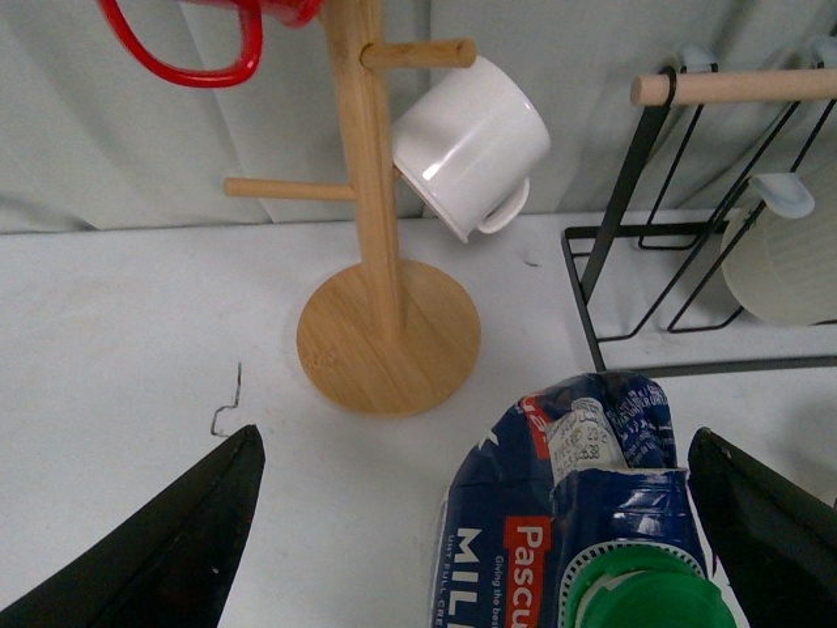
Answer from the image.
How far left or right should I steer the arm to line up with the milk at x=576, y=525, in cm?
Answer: 2.3 to the right
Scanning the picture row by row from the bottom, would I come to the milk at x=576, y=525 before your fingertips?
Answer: yes
